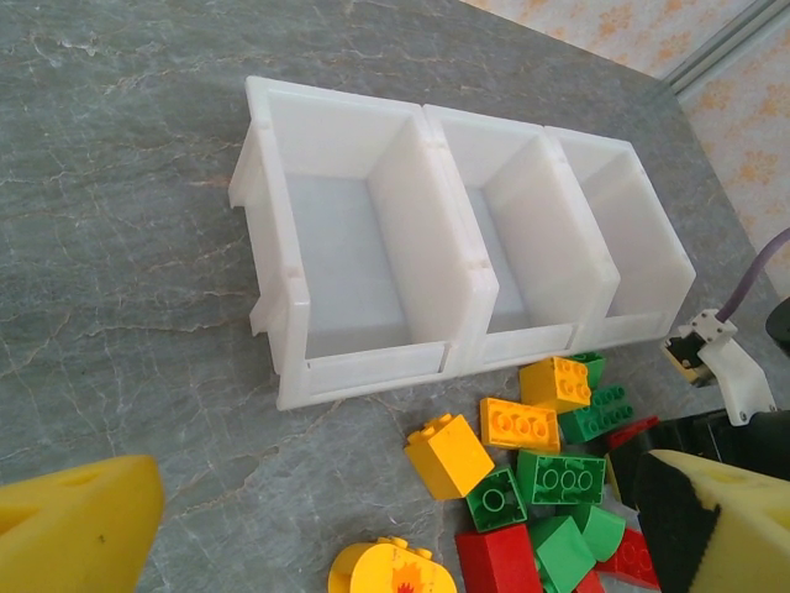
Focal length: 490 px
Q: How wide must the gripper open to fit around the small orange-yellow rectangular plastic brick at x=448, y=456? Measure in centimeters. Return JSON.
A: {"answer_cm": 4.2}
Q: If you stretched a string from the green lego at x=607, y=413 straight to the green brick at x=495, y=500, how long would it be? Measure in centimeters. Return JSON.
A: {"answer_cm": 13.4}
